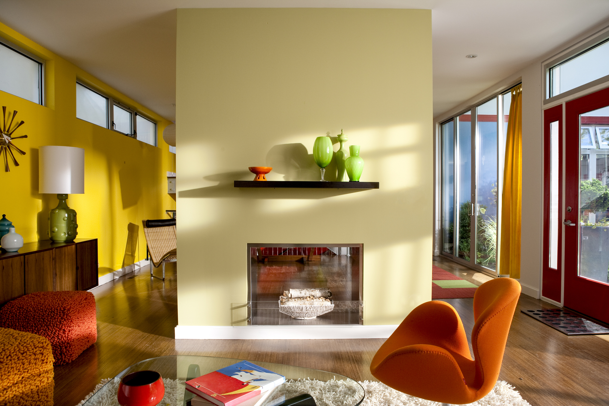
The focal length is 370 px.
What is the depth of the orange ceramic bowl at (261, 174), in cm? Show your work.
Edges: (248, 168), (272, 168)
Actual size ≈ 18.1 cm
Size in pixels = 272 − 248 = 24 px
Distance from the camera = focal length × actual size ÷ size in pixels = 370 × 18.1 ÷ 24 = 279.0 cm
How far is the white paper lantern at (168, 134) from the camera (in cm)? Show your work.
Edges: (172, 123), (172, 146)
Actual size ≈ 33.6 cm
Size in pixels = 146 − 123 = 23 px
Distance from the camera = focal length × actual size ÷ size in pixels = 370 × 33.6 ÷ 23 = 540.5 cm
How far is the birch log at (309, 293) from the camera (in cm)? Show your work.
Edges: (288, 292), (331, 293)
Actual size ≈ 35.6 cm
Size in pixels = √((331 − 288)² + (293 − 292)²) = 43 px
Distance from the camera = focal length × actual size ÷ size in pixels = 370 × 35.6 ÷ 43 = 306.3 cm
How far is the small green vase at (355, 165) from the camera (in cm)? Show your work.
Edges: (354, 145), (354, 181)
Actual size ≈ 27.5 cm
Size in pixels = 181 − 145 = 36 px
Distance from the camera = focal length × actual size ÷ size in pixels = 370 × 27.5 ÷ 36 = 282.6 cm
